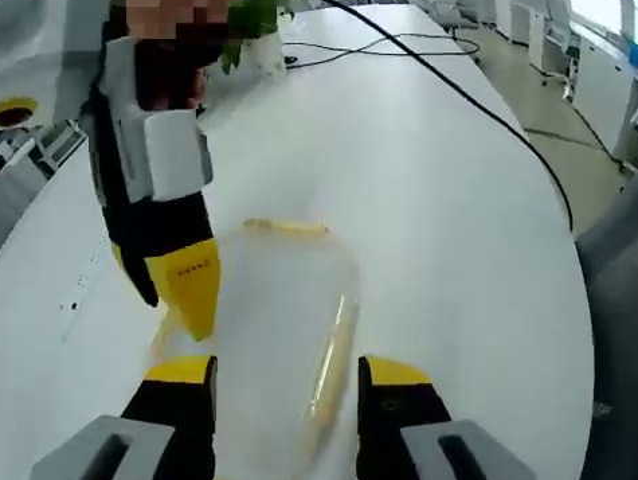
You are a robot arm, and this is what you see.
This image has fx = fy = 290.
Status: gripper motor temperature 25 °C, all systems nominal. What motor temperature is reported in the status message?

25 °C

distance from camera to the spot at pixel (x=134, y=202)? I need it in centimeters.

~9.0 cm

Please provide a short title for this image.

Grippers Over a White Table

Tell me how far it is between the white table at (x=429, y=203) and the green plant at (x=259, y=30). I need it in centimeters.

~50.6 cm

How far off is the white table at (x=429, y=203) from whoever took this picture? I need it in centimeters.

~28.2 cm

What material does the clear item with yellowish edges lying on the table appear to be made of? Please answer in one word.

Plastic

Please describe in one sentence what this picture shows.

The picture shows black and yellow gripper fingers above a white table holding a clear object with yellowish edges, with another black and yellow gripper, a green plant and dark cables also in view.

